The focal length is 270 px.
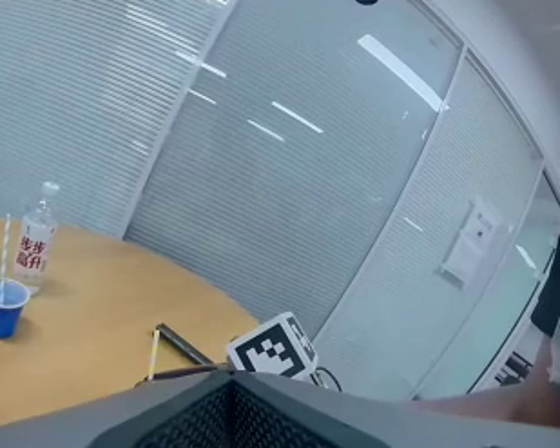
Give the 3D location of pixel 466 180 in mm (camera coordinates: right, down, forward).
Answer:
(1055, -246, 1442)

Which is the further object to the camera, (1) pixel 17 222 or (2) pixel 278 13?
(2) pixel 278 13

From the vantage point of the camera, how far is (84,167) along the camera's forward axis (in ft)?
3.007

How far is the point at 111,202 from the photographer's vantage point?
97.8 centimetres

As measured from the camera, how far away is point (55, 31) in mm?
753

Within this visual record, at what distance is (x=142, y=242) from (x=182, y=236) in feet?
0.568

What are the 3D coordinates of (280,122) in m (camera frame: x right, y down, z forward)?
(0.007, -0.416, 1.098)

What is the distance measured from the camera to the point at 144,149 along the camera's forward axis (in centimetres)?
97.3

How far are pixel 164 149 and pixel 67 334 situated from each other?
2.622 feet

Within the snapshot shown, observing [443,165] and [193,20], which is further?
[443,165]

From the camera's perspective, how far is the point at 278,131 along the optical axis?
1.104 meters

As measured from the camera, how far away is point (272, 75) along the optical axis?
1049 millimetres

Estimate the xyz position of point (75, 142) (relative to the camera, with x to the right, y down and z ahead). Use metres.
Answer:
(-0.804, -0.342, 0.884)

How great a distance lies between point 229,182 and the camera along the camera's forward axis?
109.5cm

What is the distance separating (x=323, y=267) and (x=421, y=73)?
1.067m

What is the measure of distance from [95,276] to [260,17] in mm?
1137

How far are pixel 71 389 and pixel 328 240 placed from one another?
3.712 ft

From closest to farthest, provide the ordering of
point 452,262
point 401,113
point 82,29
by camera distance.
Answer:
point 82,29 < point 401,113 < point 452,262

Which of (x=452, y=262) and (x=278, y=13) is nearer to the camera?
(x=278, y=13)

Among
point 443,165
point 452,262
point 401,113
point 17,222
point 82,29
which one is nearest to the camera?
point 17,222

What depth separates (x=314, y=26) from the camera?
41.25 inches

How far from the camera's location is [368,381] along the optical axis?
5.270 ft

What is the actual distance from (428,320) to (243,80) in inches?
66.44
